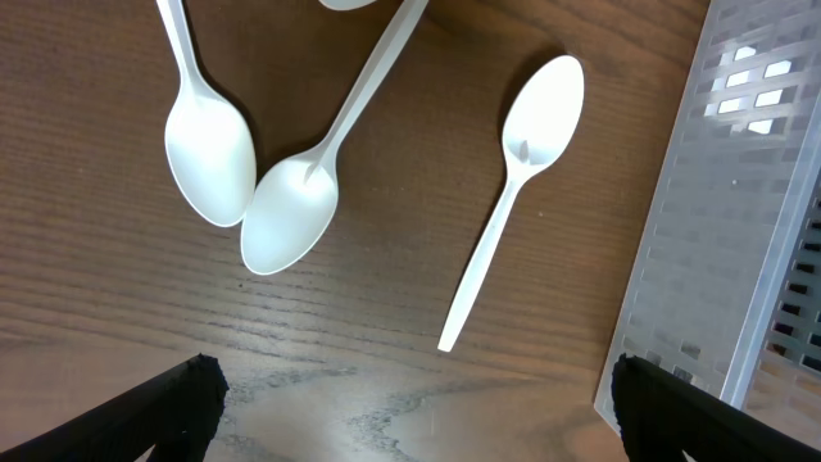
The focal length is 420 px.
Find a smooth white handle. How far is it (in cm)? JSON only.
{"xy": [485, 248], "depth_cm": 23.2}
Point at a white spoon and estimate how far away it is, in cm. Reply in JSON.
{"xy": [545, 111], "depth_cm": 21.8}
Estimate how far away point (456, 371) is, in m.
0.24
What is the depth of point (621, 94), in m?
0.24
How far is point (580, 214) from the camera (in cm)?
24.2
